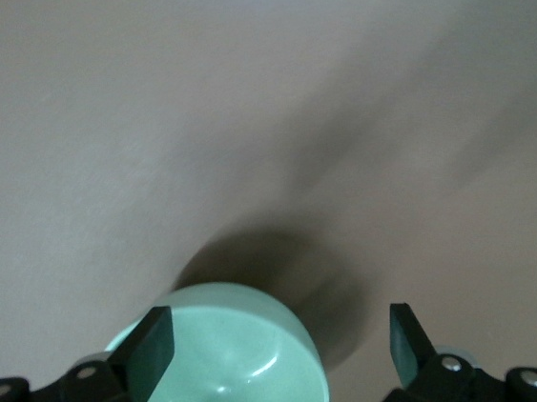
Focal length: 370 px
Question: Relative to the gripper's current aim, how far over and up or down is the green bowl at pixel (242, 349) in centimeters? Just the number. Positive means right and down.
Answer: (-3.0, 5.9)

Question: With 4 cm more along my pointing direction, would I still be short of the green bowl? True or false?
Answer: true

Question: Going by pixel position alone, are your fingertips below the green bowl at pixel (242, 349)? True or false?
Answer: false

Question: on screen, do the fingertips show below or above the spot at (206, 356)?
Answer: above

